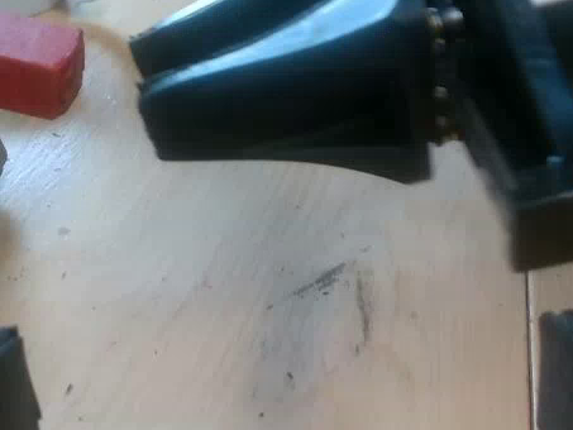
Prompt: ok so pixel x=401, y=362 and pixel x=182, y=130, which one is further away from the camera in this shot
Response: pixel x=401, y=362

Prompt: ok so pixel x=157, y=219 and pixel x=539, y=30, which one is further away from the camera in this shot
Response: pixel x=157, y=219

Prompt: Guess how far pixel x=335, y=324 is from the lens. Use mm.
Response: 330

